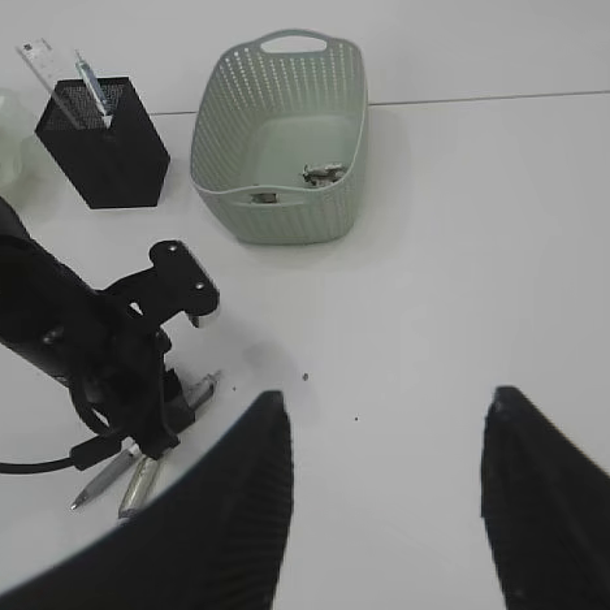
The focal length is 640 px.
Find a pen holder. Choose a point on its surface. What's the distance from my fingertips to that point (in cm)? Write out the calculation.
Where the fingertips would meet: pixel (382, 406), depth ≈ 12.1 cm
Pen holder: pixel (116, 164), depth ≈ 61.1 cm
Forward = object depth - fingertip depth = 61.1 - 12.1 = 49.0 cm
Right of the fingertips ≈ -25.8 cm
Down from the fingertips ≈ -12.8 cm
Total distance = sqrt(forward^2 + right^2 + down^2) = sqrt(49.0^2 + (-25.8)^2 + (-12.8)^2) = 56.8 cm
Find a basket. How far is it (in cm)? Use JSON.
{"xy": [280, 112], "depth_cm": 71.3}
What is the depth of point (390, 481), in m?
0.486
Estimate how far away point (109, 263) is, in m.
0.628
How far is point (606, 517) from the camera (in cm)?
7.6
